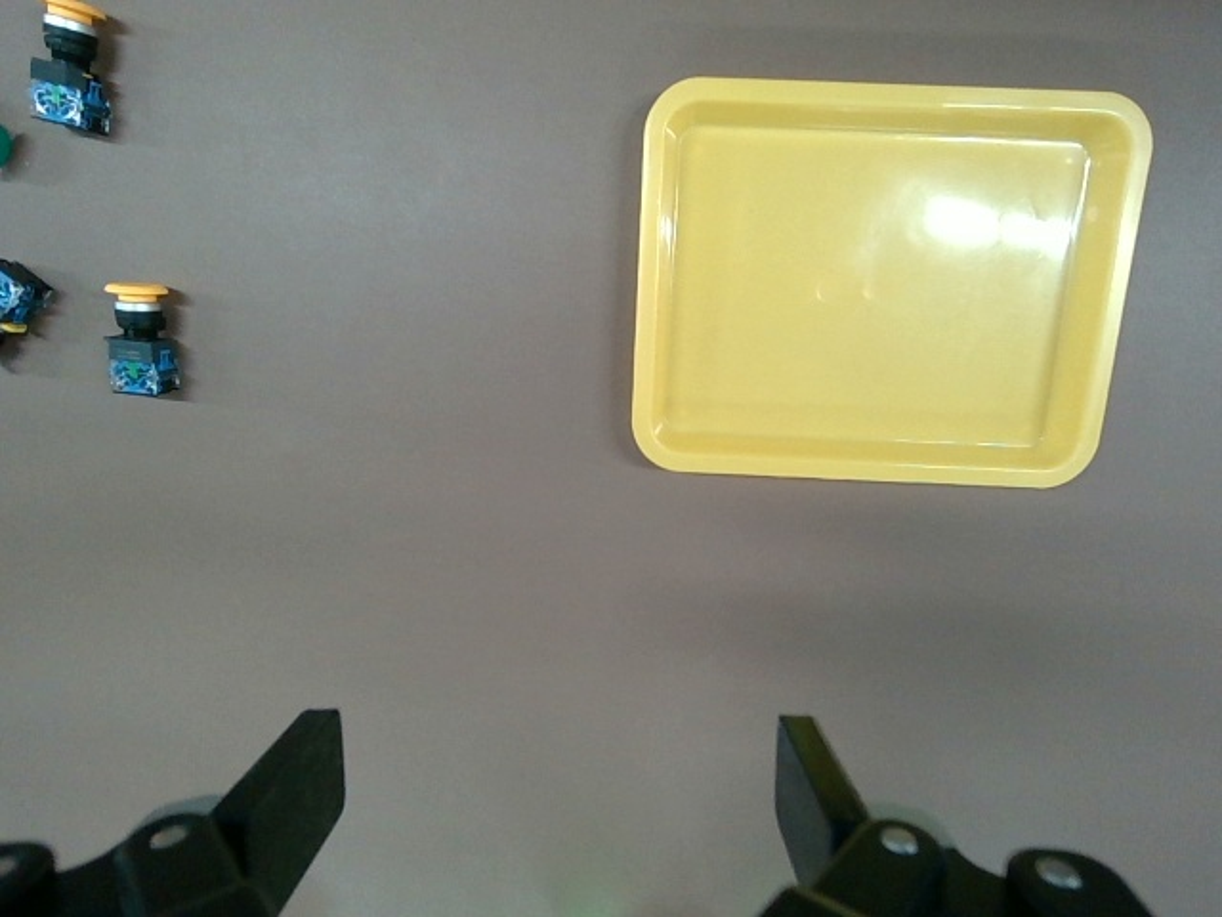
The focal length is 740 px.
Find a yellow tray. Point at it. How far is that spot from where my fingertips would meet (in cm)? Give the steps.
Where the fingertips would meet: at (567, 730), depth: about 16.4 cm
Yellow tray: at (888, 277), depth: about 52.8 cm
Ahead = object depth - fingertip depth = 52.8 - 16.4 = 36.4 cm
Right of the fingertips: about 20.7 cm
Down from the fingertips: about -19.1 cm
Distance = sqrt(ahead^2 + right^2 + down^2) = sqrt(36.4^2 + 20.7^2 + (-19.1)^2) = 46.0 cm
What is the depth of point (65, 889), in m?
0.102
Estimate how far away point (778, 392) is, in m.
0.548
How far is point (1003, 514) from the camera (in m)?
0.562
